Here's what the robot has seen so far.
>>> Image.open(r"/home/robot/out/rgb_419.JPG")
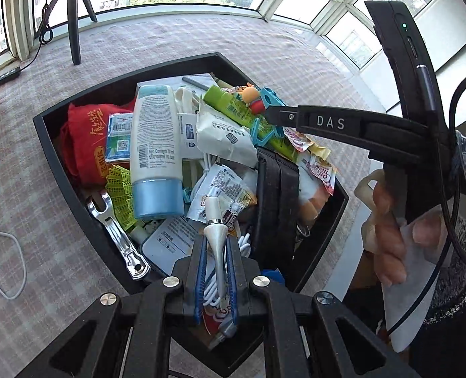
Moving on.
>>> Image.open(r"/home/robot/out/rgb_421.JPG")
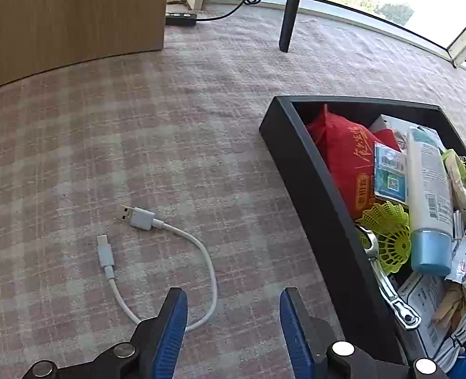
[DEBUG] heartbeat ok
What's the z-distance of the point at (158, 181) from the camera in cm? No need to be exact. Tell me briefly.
Depth: 22 cm.
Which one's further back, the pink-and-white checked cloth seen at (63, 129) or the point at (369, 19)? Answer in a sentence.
The farther one is the point at (369, 19).
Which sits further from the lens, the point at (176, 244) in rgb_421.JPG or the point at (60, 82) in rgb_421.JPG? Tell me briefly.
Probably the point at (60, 82) in rgb_421.JPG.
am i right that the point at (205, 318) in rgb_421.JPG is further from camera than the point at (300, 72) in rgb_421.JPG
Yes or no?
no
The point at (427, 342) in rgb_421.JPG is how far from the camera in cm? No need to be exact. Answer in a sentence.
I'd estimate 16 cm.
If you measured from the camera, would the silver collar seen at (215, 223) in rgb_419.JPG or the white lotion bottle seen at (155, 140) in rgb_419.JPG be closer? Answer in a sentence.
The silver collar is in front.
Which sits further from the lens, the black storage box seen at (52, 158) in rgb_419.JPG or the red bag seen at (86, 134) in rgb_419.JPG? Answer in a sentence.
The farther one is the red bag.
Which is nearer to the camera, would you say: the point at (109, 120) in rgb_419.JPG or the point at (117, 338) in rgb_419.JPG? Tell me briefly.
The point at (117, 338) in rgb_419.JPG, it seems.
